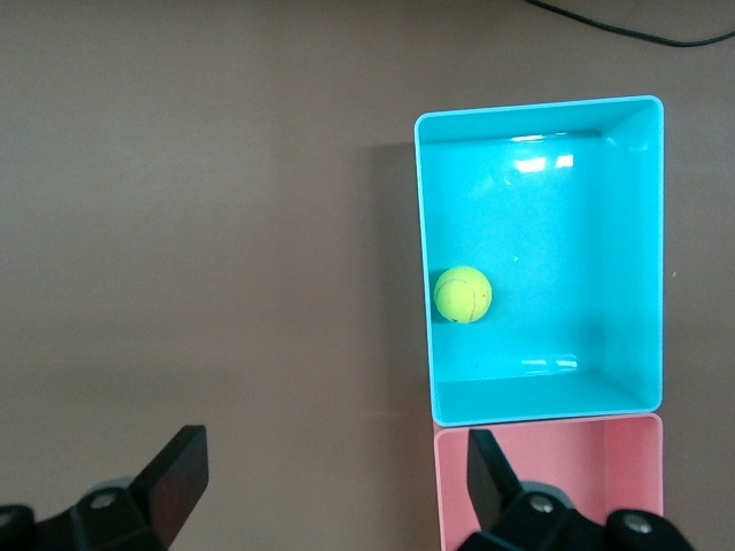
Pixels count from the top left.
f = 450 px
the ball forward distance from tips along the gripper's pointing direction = 0.31 m
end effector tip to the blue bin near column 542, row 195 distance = 0.44 m
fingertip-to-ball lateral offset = Right by 0.11 m
